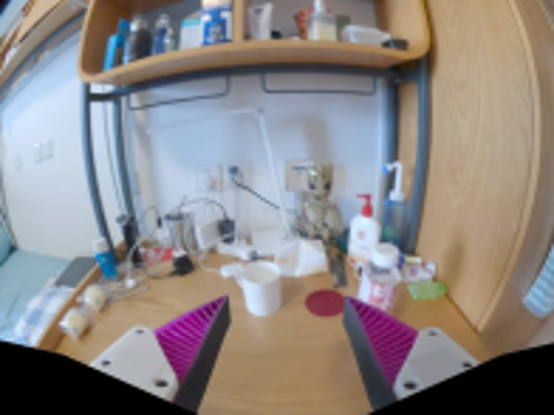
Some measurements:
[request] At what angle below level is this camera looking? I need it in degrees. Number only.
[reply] 22
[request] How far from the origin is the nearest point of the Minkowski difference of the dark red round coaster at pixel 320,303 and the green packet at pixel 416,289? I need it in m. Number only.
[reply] 0.154
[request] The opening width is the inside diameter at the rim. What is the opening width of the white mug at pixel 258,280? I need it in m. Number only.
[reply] 0.072
